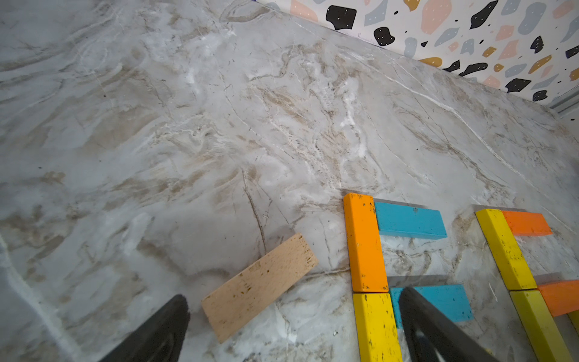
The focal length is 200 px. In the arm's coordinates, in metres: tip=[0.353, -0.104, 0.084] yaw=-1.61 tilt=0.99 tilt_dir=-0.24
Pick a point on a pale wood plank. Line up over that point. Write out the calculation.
Pale wood plank: pixel (260, 287)
Spot straight below the gripper: (261, 303)
Gap right in the image ≈ -0.001 m
Gap up in the image ≈ 0.010 m
Image right, in the arm's axes = (cos(yaw), sin(yaw)) = (cos(-1.61), sin(-1.61)) = (-0.039, -0.999)
Image up, in the arm's axes = (-sin(yaw), cos(yaw)) = (0.999, -0.039)
Move = gap right × image right + gap up × image up = -0.001 × (-0.039, -0.999) + 0.010 × (0.999, -0.039) = (0.010, 0.001) m
Goal = tip + move = (0.353, -0.104) + (0.010, 0.001) = (0.363, -0.103) m
Distance to move = √(0.010² + 0.001²) = 0.010 m
Lined up to begin with (within 0.02 m)? 0.010 < 0.02, so yes
